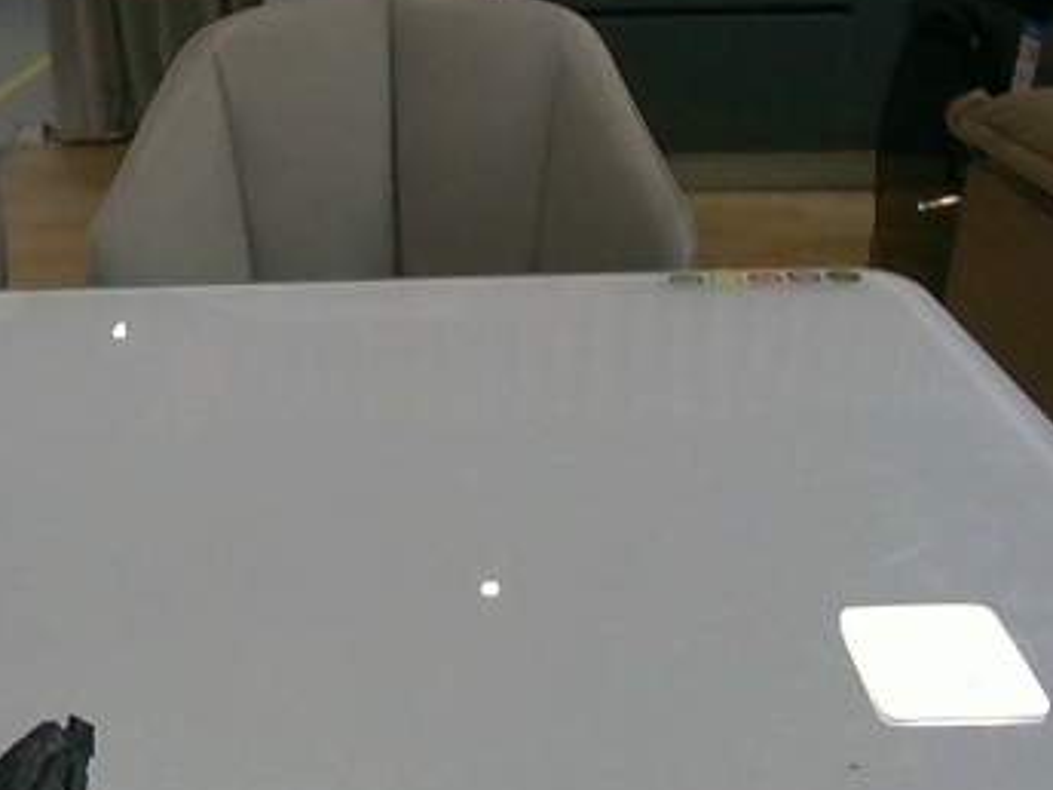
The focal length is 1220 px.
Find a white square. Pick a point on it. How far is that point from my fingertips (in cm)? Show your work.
Where the fingertips would meet: at (525, 732), depth ≈ 10.0 cm
White square: at (935, 659), depth ≈ 51.6 cm
Ahead = object depth - fingertip depth = 51.6 - 10.0 = 41.6 cm
Right of the fingertips ≈ 20.6 cm
Down from the fingertips ≈ 6.3 cm
Straight-line distance = √(ahead² + right² + down²) = √(41.6² + 20.6² + 6.3²) = 46.8 cm
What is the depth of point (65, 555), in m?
0.590
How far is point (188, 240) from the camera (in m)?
0.944
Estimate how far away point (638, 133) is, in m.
0.974
